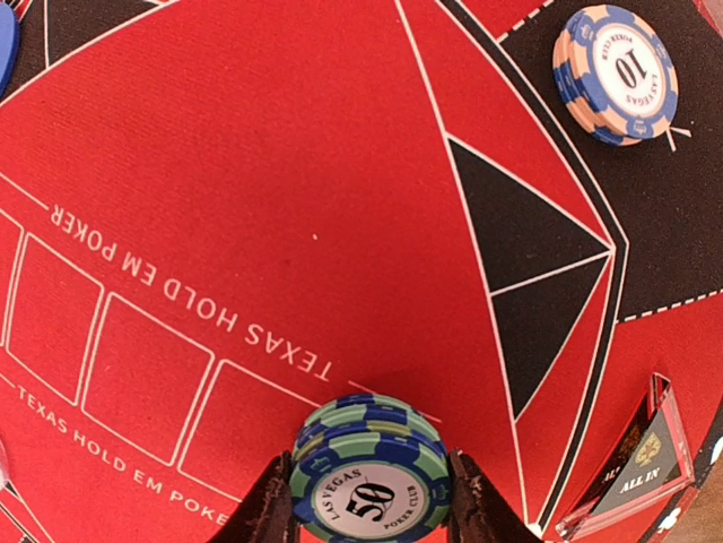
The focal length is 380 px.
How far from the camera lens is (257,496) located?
0.068 metres

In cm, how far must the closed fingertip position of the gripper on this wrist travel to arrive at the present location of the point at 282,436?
2.7

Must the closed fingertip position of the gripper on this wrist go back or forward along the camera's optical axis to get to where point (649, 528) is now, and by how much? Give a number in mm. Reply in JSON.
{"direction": "forward", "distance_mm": 26}

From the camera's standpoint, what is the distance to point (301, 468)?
0.251ft

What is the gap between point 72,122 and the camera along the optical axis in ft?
0.266

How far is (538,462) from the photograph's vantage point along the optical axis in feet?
0.344

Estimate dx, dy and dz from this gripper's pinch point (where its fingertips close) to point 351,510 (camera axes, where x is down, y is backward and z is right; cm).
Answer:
(0.2, 1.4, -0.5)

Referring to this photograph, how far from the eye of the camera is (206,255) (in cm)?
8.9

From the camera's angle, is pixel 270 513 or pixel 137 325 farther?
pixel 137 325

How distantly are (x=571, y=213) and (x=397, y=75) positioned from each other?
58 millimetres

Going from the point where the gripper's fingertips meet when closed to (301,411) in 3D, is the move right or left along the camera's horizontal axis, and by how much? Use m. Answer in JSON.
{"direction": "left", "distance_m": 0.019}

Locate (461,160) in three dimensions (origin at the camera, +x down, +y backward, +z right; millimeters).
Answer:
(-27, -90, 23)

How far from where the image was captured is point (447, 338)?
3.79 inches

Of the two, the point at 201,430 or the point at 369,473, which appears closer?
the point at 369,473

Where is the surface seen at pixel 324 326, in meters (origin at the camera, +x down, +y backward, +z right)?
(0.014, -0.094, -0.010)

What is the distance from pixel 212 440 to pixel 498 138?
0.372 feet

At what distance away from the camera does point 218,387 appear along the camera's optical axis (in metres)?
0.095

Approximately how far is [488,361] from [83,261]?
4.57 inches

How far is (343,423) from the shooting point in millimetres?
80

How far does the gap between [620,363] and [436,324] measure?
66 mm

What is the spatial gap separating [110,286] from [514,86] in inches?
4.76

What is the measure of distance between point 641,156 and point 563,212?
3.6 cm

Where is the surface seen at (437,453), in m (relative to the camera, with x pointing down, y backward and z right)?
(0.042, -0.079, 0.016)

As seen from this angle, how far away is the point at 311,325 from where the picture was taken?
94 mm

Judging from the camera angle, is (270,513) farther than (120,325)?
No
